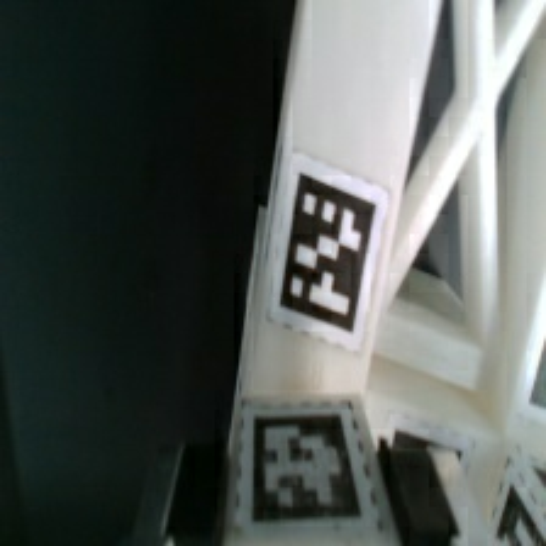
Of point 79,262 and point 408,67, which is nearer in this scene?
point 408,67

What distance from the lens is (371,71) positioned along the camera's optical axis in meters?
0.09

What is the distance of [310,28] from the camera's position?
8.4cm

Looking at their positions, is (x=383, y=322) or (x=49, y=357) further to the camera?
(x=49, y=357)

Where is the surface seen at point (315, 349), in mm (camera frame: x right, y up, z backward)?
(10, -11, -96)

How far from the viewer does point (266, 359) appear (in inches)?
3.79

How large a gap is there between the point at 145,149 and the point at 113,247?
0.109 ft

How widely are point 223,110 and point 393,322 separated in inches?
4.42

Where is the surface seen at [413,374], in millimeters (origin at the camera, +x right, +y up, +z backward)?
(37, -16, -106)

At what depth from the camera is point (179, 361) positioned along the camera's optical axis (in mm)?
207

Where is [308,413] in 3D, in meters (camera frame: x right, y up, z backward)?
(0.007, -0.018, -0.087)

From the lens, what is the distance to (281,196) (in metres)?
0.09

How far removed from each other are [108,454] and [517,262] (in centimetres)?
20.2

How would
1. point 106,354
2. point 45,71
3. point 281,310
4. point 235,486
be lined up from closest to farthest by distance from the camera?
point 235,486 < point 281,310 < point 45,71 < point 106,354

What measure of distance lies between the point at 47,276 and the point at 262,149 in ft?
0.38

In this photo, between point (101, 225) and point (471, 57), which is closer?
point (471, 57)

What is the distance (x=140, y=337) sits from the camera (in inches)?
8.03

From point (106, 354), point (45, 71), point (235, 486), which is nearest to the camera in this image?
point (235, 486)

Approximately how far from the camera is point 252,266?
199mm

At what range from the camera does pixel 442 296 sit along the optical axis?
0.608 feet

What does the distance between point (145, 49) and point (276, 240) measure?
4.76 inches

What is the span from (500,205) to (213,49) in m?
0.13

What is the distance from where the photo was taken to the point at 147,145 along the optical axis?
7.39 inches
